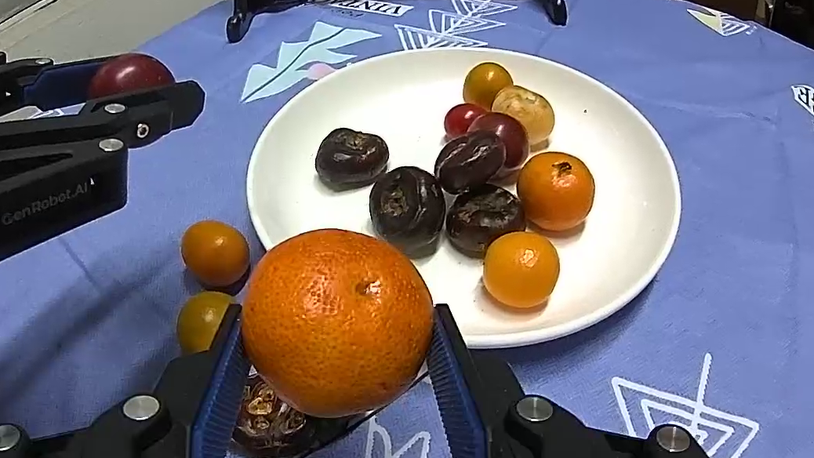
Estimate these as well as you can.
which direction does the dark brown wrinkled fruit seen at (483, 214) need to be dragged to reach the orange seen at (335, 310), right or left?

left

For the dark brown wrinkled fruit seen at (483, 214) to reach the white plate seen at (400, 97), which vertical direction in the image does it need to move?

up

hey, quick one: if someone slid the white plate seen at (400, 97) over to the dark brown wrinkled fruit seen at (483, 214), would it be getting closer to the camera or farther from it?

closer

In the image, to move the white plate seen at (400, 97) to the orange seen at (335, 310), is the direction down or up?

down

Would a robot that picked up the dark brown wrinkled fruit seen at (483, 214) and carried it to the orange seen at (335, 310) need to move it farther from the camera or closer to the camera?

closer

The gripper's maximum opening is 9.6 cm. Is the orange seen at (335, 310) too wide to go between the fingers? True or false?

false

